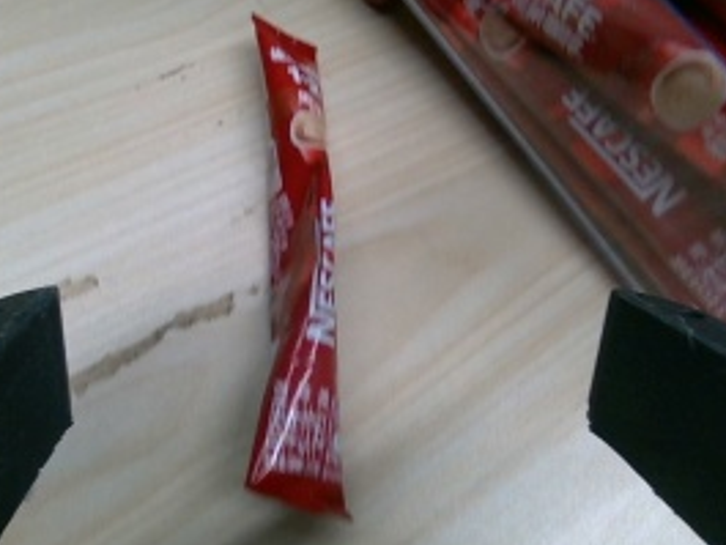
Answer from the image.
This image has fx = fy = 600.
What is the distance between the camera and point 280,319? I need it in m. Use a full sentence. Looking through the camera, point 280,319 is about 0.148 meters away.
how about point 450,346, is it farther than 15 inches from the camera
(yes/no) no
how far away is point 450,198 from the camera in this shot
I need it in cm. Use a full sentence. Measured from the camera, point 450,198 is 18.6 centimeters away.
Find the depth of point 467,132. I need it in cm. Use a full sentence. In camera coordinates, point 467,132 has a depth of 19.9 centimeters.
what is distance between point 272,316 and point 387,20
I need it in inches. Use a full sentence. From point 272,316 to point 387,20 it is 4.8 inches.
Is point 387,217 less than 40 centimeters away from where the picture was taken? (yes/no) yes
